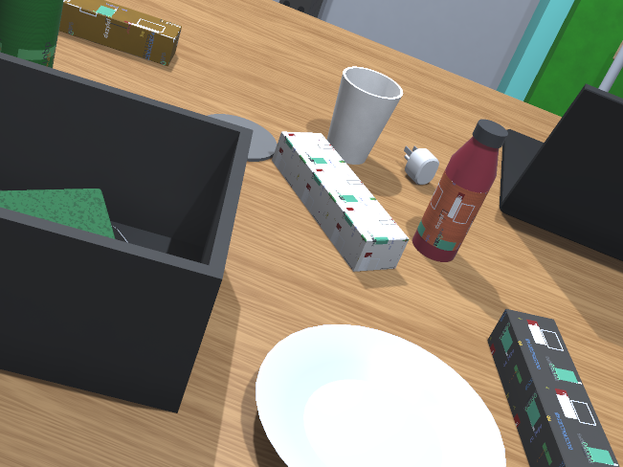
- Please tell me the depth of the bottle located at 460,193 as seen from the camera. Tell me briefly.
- About 79.4 centimeters from the camera.
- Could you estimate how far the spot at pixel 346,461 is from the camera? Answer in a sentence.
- Its depth is about 58.0 centimeters.
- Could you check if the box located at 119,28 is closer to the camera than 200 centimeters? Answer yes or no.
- yes
